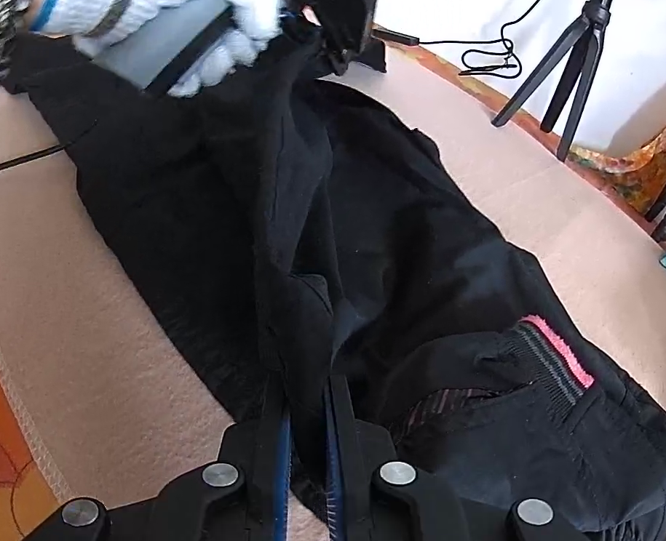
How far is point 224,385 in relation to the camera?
6.95 inches

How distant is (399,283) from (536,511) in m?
0.162

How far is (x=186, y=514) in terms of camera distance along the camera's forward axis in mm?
64

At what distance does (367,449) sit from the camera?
8.7cm

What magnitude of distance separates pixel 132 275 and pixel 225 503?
153mm

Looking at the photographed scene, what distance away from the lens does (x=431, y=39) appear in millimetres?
578

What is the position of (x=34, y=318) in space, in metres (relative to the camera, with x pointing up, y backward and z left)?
(-0.022, -0.171, 0.134)

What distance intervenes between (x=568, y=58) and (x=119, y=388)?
20.07 inches

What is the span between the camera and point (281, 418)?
9.8 centimetres

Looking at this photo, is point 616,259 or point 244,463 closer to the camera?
point 244,463

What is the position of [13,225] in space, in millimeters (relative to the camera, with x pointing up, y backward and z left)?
(25, -200, 173)

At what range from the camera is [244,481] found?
0.075 meters

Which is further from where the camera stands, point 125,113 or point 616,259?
point 616,259

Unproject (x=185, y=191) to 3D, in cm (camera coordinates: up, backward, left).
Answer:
(4.4, -23.6, 8.0)

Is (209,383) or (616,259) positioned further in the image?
(616,259)

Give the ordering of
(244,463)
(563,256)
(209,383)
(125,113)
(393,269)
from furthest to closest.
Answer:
1. (563,256)
2. (125,113)
3. (393,269)
4. (209,383)
5. (244,463)

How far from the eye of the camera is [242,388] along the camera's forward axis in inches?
6.99

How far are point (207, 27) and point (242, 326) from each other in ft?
0.447

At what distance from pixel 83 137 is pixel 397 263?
208 mm

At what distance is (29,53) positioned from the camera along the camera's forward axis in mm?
311

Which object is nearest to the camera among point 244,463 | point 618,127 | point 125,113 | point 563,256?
point 244,463

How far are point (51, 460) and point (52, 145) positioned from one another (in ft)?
0.682

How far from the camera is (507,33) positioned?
0.500 m
